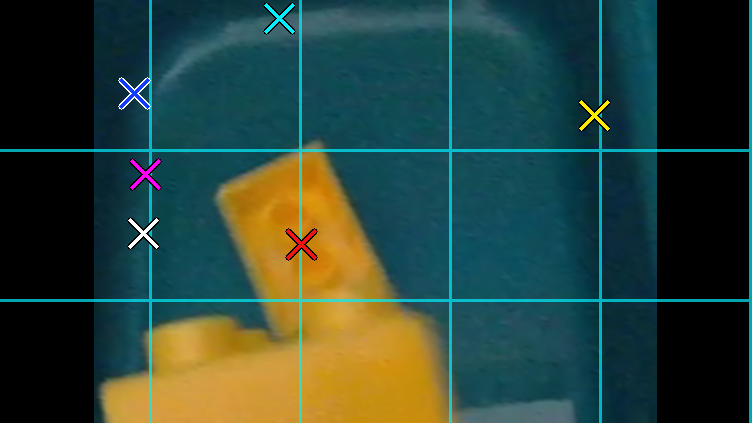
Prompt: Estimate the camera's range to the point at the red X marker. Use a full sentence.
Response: The distance between the lens and the point at the red X marker is 23.4 centimetres.

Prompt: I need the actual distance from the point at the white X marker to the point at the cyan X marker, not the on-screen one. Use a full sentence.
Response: As the crow flies, the point at the white X marker to the point at the cyan X marker is 8.3 centimetres.

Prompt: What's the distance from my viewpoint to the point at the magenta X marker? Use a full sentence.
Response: The point at the magenta X marker has a depth from the camera of 27.0 centimetres.

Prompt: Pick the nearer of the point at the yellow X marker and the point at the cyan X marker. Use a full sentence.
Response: In the depth comparison of the point at the yellow X marker and the point at the cyan X marker, the closer one is the point at the yellow X marker.

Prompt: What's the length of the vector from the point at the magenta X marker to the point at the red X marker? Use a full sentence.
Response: distance from the point at the magenta X marker to the point at the red X marker is roughly 6.6 centimetres

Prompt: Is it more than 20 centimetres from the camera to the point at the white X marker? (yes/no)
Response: yes

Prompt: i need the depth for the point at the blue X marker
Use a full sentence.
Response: From where the picture was taken, the point at the blue X marker is about 27.2 centimetres away.

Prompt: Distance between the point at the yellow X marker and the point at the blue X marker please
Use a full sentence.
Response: The direct distance between the point at the yellow X marker and the point at the blue X marker works out to 13.9 centimetres.

